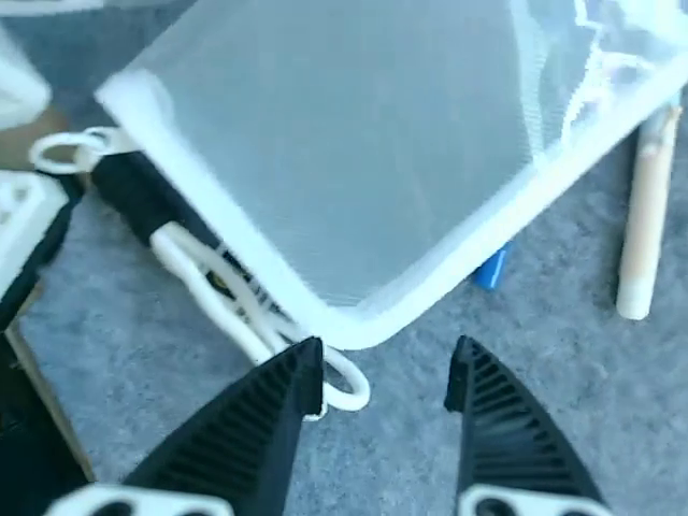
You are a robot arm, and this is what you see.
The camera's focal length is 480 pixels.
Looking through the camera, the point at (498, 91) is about 19cm away.
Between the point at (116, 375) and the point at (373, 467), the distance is 10cm.
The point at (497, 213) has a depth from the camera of 16cm.
